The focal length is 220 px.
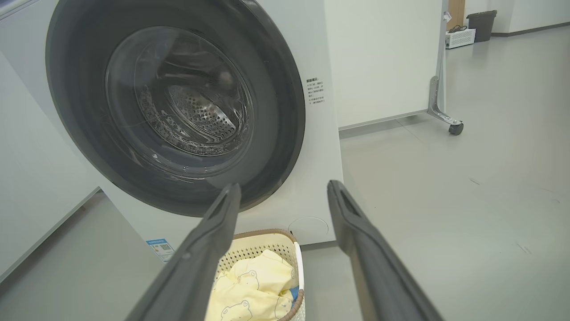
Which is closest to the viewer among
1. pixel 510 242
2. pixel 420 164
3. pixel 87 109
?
pixel 87 109

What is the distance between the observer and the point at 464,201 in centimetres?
66.3

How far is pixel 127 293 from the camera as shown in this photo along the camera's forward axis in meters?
0.653

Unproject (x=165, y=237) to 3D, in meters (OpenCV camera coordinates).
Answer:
(-0.330, 0.223, 0.617)

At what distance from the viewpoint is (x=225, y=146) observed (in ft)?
1.689

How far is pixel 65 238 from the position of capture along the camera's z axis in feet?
3.177

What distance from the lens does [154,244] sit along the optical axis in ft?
2.080

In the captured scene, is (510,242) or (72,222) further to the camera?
(72,222)

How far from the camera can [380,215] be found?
692 millimetres

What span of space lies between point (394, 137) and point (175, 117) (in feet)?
3.174

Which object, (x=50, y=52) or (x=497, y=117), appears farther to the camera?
(x=497, y=117)

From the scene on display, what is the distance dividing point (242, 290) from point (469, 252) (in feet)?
1.817

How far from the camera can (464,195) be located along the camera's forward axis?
0.680m

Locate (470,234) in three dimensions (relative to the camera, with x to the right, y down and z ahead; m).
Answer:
(0.492, 0.201, 0.568)

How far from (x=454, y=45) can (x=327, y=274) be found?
3149 mm

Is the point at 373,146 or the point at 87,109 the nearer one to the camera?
the point at 87,109

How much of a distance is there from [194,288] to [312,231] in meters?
0.564

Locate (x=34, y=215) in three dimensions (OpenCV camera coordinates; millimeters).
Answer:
(-1062, 245, 899)

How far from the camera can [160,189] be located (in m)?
0.497

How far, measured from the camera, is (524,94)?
1126 millimetres

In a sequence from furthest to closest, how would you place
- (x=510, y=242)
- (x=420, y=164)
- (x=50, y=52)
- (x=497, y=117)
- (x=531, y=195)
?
(x=497, y=117) → (x=420, y=164) → (x=531, y=195) → (x=510, y=242) → (x=50, y=52)

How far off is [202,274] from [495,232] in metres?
0.772

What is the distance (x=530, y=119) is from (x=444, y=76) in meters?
0.408
